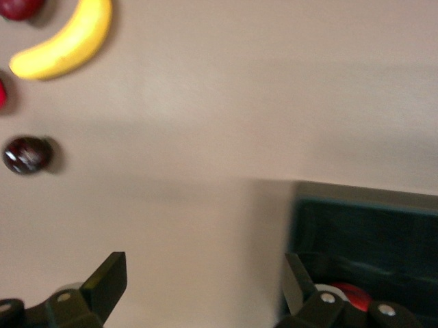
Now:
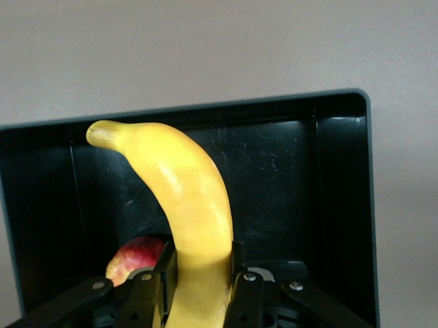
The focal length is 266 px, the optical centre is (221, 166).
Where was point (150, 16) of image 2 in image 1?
[412, 79]
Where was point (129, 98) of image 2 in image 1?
[363, 155]
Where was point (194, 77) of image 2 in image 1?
out of view
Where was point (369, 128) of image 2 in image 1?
out of view
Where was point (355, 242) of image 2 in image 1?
out of view
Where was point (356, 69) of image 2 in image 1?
out of view
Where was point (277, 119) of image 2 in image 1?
out of view
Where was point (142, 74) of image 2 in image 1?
[384, 135]
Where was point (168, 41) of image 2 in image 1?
[424, 108]
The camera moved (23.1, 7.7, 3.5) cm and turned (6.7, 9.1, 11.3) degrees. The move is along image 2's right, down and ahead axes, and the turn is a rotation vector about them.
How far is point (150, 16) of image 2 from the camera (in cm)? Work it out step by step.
Same point in image 1: (412, 79)
Lens distortion: small
Corrected for the turn = (412, 79) rotated by (-6.7, -9.1, -11.3) degrees = (334, 91)
Disparity in x = 334 − 150 = 184 px
Pixels from centre = 334 − 221 = 113 px
Depth = (focal length × move right − pixels from centre × move ahead) / disparity = (266 × 23.1 − 113 × 3.5) / 184 = (6144.6 − 395.5) / 184 = 5749.1 / 184 = 31.2 cm
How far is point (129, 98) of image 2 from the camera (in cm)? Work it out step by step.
Same point in image 1: (363, 155)
Lens distortion: small
Corrected for the turn = (363, 155) rotated by (-6.7, -9.1, -11.3) degrees = (311, 164)
Disparity in x = 311 − 129 = 182 px
Pixels from centre = 311 − 221 = 90 px
Depth = (focal length × move right − pixels from centre × move ahead) / disparity = (266 × 23.1 − 90 × 3.5) / 182 = (6144.6 − 315) / 182 = 5829.6 / 182 = 32.0 cm
